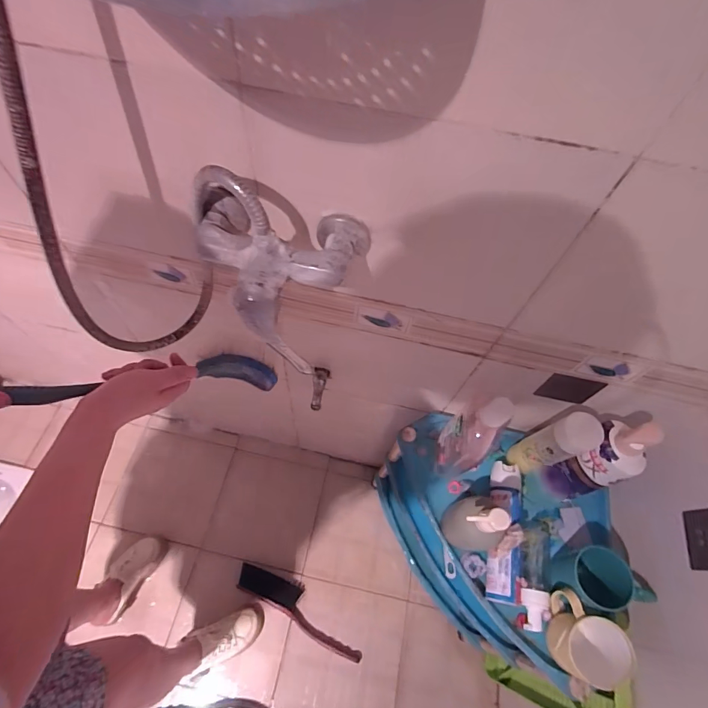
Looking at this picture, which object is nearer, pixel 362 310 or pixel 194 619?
pixel 362 310

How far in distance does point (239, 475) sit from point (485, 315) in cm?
96.8

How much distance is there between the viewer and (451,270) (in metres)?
0.476

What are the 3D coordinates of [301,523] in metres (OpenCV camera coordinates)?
(-0.158, 0.505, 1.157)

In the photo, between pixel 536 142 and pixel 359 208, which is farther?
pixel 359 208

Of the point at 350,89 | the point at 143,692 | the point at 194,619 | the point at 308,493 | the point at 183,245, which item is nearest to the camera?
the point at 350,89

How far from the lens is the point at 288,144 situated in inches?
14.97

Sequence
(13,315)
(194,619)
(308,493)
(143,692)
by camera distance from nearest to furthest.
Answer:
1. (143,692)
2. (13,315)
3. (194,619)
4. (308,493)

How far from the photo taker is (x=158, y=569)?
1.056m

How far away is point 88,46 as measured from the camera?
0.339 meters

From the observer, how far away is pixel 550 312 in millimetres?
484

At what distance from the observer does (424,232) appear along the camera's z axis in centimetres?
44.1

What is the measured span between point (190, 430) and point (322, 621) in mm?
682

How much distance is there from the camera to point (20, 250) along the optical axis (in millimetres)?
624

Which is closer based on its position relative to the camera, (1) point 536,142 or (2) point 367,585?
(1) point 536,142

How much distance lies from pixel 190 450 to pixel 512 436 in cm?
95.8

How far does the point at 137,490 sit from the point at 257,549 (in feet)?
1.388

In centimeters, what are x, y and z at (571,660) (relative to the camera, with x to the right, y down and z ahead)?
(30.9, 43.8, 56.2)

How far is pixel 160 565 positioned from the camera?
3.494ft

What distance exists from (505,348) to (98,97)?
0.553 metres

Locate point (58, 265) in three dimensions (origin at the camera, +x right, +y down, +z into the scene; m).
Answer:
(-0.301, -0.089, 0.397)

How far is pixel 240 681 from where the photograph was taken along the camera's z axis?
0.954 m

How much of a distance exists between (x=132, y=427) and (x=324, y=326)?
935mm
